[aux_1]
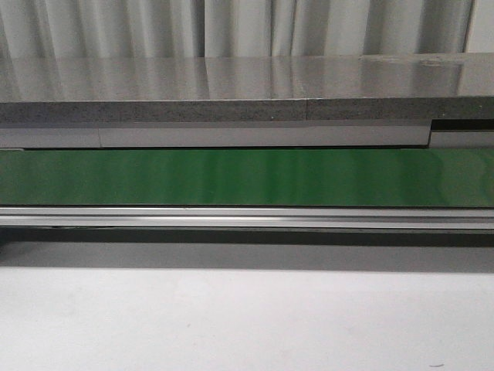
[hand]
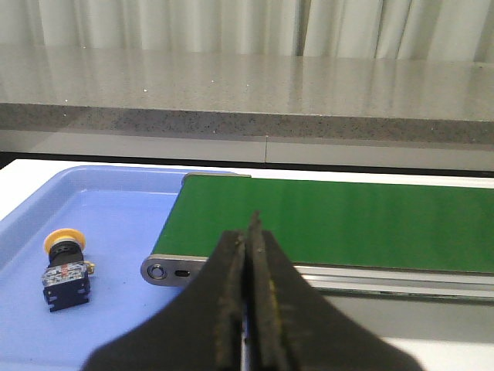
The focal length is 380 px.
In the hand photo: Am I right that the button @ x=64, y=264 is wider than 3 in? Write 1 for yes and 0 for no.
0
